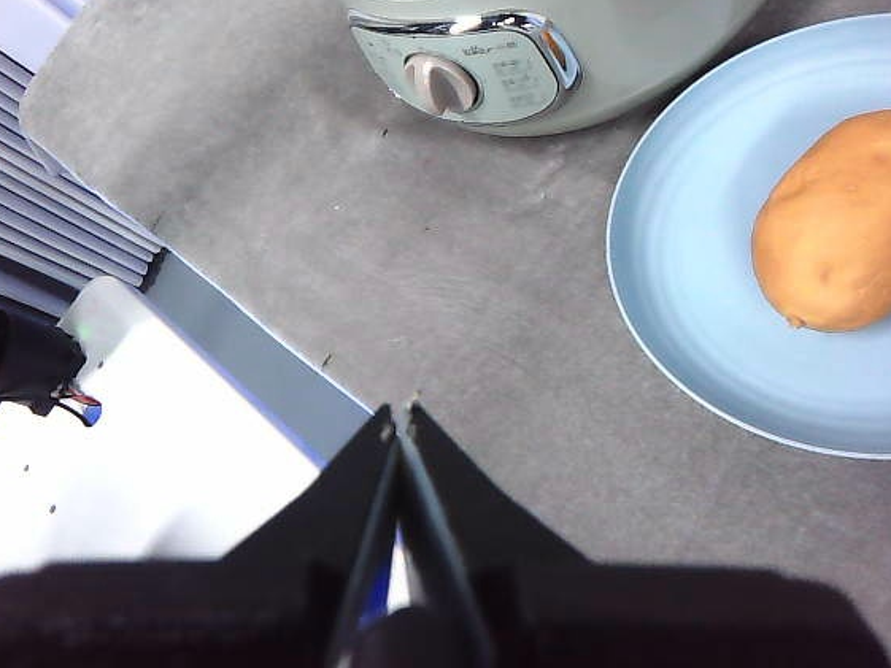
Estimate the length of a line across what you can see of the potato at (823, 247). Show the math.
Actual size ≈ 7.7 cm
Opposite edges: (823, 135), (823, 329)
Size in the image = 329 - 135 = 194 px
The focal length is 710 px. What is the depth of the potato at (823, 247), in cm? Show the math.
Distance from the camera = focal length · actual size / size in the image = 710 · 7.7 / 194 = 28.2 cm
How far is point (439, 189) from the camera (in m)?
0.437
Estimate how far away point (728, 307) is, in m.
0.323
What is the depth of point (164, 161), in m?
0.585
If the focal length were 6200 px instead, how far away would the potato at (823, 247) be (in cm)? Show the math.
Distance from the camera = focal length · actual size / size in the image = 6200 · 7.7 / 194 = 246.1 cm
